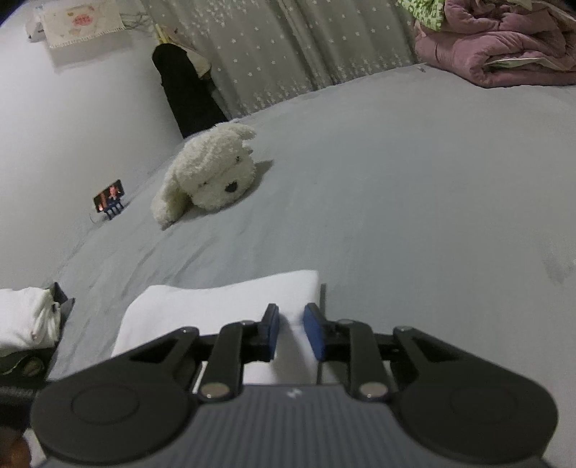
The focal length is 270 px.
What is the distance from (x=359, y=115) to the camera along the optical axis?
1.645 ft

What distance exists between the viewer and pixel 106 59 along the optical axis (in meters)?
1.427

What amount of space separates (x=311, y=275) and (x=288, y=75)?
93.56 inches

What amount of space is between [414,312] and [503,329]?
58mm

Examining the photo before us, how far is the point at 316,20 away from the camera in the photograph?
157.5 centimetres

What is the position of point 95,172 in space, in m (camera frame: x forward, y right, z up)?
(1.377, -1.308, 0.499)

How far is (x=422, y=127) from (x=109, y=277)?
578 millimetres

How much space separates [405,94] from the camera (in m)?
0.535

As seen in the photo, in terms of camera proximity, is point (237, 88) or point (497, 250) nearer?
point (497, 250)

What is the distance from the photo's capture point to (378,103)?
534mm

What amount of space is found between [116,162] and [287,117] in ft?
4.850

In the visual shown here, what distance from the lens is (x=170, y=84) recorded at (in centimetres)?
201.3

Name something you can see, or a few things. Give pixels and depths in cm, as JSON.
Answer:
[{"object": "white garment", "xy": [216, 306], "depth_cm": 17.9}, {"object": "stand", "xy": [112, 210], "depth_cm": 94.2}, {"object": "cream plush dog", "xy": [209, 173], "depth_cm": 37.2}, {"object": "starred curtain", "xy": [288, 54], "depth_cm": 185.8}]

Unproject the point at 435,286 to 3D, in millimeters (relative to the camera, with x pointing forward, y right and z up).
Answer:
(154, 92, -25)

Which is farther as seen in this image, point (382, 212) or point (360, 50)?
point (360, 50)

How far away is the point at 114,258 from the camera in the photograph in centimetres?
46.1

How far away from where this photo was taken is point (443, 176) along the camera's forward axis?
23.6cm

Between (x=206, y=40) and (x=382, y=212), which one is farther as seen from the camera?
(x=206, y=40)
